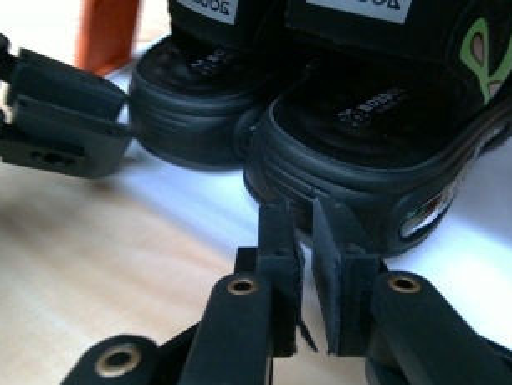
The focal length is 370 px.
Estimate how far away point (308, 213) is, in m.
0.12
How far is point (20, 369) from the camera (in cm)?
11.5
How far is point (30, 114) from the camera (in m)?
0.12
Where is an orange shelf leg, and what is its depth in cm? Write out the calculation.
Pixel: (106, 32)
Edges: (78, 31), (133, 39)
Size in pixels = √((133 - 78)² + (39 - 31)²) = 56 px
Real size ≈ 3.1 cm
Distance = focal length · real size / size in pixels = 370 · 3.1 / 56 = 20.5 cm
